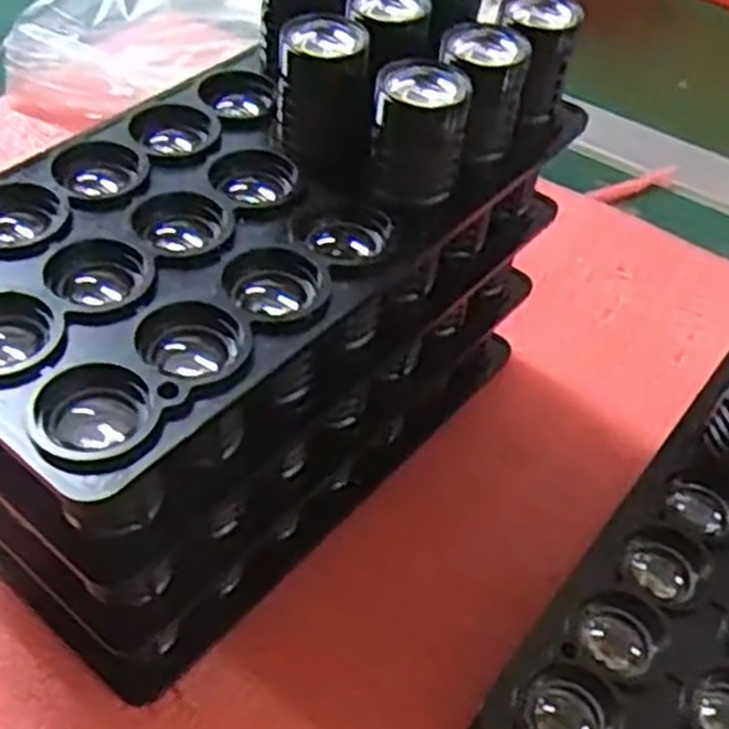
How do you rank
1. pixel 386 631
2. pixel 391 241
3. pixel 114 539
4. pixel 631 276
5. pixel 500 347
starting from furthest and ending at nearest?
pixel 631 276
pixel 500 347
pixel 386 631
pixel 391 241
pixel 114 539

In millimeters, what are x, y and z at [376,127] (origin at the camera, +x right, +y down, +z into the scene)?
(3, -59, 221)

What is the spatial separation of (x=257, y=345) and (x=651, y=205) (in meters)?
0.308

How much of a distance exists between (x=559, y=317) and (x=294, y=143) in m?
0.161

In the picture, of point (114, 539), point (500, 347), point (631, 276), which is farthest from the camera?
point (631, 276)

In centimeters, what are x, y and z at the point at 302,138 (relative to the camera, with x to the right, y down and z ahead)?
(-1.7, -6.2, 24.1)

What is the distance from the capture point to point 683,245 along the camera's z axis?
1.326 ft

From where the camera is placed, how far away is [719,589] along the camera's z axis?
9.75 inches

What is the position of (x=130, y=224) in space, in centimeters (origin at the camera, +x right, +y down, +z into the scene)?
(-5.9, -3.5, 21.7)

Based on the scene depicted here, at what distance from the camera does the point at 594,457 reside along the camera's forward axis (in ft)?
1.028

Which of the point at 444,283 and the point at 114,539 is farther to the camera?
the point at 444,283

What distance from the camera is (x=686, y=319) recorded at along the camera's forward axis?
1.210ft

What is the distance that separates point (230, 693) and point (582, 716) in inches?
3.85

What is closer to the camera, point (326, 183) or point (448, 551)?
point (326, 183)

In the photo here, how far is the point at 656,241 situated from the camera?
407 millimetres

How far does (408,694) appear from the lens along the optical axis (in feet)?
0.823

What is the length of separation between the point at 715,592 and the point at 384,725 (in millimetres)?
99

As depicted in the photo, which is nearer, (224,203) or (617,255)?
(224,203)

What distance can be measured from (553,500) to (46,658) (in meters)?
0.170

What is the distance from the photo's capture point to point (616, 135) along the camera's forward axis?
46.2 centimetres

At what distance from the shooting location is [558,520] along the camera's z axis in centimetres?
29.3

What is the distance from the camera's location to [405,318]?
0.258m

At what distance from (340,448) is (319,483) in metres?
0.013
